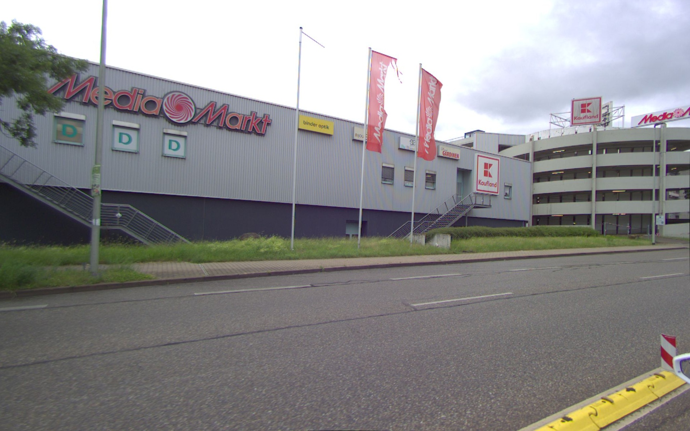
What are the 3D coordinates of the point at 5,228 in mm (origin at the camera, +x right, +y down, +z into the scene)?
(-17810, 541, 18422)

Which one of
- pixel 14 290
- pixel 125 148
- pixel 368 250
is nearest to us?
pixel 14 290

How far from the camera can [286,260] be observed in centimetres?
1334

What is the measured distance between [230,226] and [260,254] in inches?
445

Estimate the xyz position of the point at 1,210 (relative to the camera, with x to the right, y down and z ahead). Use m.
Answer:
(-17.96, -0.40, 18.39)

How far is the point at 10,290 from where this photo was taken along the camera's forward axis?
25.6 ft

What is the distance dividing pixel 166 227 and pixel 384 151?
18.8m

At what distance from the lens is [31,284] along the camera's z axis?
8105 millimetres

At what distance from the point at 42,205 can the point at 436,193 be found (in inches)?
1177

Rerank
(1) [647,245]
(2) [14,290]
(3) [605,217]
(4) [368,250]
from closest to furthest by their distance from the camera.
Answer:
(2) [14,290] < (4) [368,250] < (1) [647,245] < (3) [605,217]

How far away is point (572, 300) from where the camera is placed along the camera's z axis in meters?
7.05

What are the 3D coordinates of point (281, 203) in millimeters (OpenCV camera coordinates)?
(-4992, -1048, 26585)

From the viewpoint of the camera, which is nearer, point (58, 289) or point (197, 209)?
point (58, 289)

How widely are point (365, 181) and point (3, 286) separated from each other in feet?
81.3

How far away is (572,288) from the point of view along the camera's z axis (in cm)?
849

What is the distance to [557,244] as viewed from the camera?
24.4 metres

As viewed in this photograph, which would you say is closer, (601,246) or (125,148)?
(125,148)

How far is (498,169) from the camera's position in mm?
40338

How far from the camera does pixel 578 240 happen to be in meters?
26.2

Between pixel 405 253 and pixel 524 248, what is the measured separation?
8826mm

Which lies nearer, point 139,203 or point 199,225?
point 139,203

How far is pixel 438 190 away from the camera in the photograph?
35.2 metres

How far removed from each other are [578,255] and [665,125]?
3946 cm
